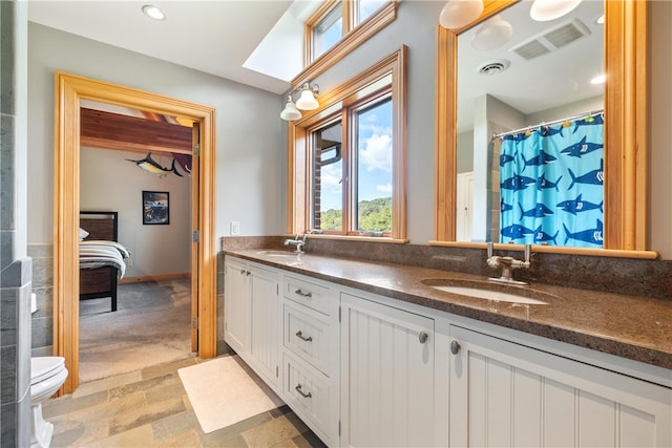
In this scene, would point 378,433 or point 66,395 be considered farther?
point 66,395

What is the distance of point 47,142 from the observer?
1904mm

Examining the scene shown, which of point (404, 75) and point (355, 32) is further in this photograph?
point (355, 32)

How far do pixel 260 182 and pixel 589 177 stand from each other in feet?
7.84

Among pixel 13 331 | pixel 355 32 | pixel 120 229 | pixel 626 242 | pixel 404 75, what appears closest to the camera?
pixel 13 331

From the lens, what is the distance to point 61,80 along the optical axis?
194 cm

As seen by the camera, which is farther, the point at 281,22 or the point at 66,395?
the point at 281,22

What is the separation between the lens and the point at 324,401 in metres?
1.36

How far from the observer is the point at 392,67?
1.76 metres

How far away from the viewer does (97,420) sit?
1.64 m

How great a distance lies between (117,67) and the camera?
84.2 inches

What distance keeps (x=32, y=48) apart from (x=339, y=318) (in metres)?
2.57

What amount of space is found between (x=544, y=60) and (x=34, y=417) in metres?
2.86

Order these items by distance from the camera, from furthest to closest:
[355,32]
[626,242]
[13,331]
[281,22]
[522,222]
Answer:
[281,22] → [355,32] → [522,222] → [626,242] → [13,331]

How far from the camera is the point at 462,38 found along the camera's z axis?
4.82ft

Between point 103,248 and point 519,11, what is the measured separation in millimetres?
4576

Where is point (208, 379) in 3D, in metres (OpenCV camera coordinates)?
(-0.92, 1.12, 2.09)

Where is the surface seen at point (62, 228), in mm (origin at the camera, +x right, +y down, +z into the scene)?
(-1822, 28, 1938)

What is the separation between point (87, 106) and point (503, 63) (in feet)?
9.99

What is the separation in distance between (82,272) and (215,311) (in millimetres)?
2428

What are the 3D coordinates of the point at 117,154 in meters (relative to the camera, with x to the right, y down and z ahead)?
(-3.94, -1.25, 5.24)

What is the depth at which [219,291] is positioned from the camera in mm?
2531

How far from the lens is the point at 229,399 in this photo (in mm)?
1845
